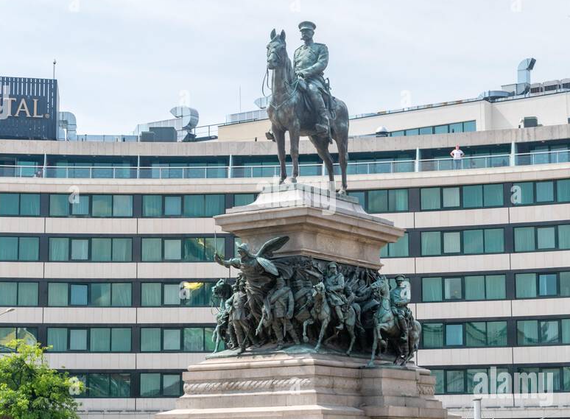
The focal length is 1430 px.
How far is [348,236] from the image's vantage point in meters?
33.0

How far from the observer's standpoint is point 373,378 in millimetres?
31187

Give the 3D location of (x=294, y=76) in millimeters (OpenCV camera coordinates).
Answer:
(235, -3139, 33766)

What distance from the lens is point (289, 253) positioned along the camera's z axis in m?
31.8

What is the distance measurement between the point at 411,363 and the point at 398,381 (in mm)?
1681

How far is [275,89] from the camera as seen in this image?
3314cm

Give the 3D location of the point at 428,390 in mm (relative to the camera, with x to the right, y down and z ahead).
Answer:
(3322, 4180, 32951)

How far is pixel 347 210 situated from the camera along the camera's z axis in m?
33.1

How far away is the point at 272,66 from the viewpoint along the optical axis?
107 ft

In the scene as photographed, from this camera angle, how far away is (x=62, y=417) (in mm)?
78942

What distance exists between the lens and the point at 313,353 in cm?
3056

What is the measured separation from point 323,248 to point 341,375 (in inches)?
123

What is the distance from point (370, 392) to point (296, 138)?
625 cm

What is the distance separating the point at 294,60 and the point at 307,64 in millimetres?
446

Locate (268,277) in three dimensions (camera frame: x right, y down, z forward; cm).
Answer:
(-36, 150, 3133)

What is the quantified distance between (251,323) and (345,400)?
291 cm

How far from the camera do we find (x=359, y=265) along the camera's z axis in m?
33.4

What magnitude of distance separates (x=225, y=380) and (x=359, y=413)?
3060 millimetres
